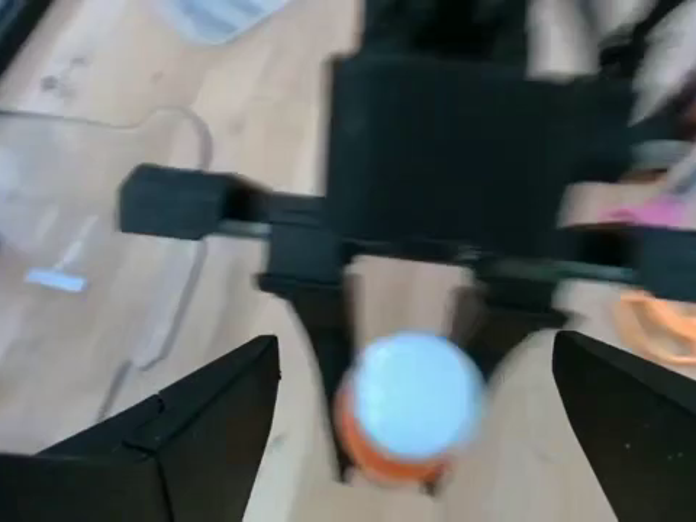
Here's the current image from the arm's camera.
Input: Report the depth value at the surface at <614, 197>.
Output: 31.9 centimetres from the camera.
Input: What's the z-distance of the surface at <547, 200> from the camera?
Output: It's about 8.7 centimetres away.
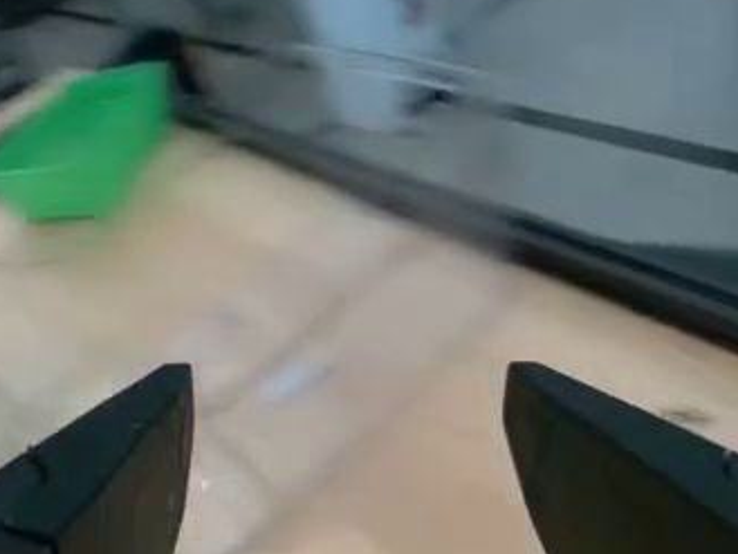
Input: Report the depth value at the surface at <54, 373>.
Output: 42.3 centimetres from the camera.
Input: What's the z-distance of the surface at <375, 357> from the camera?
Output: It's about 36.9 centimetres away.
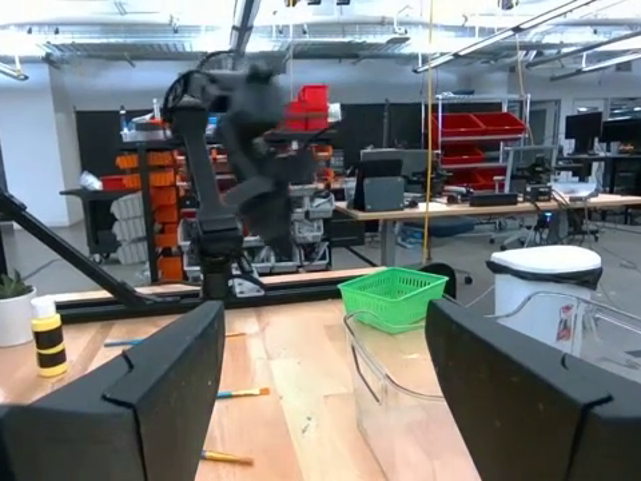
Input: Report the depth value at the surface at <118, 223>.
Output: 263.7 centimetres from the camera.
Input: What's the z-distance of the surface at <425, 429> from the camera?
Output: It's about 38.3 centimetres away.
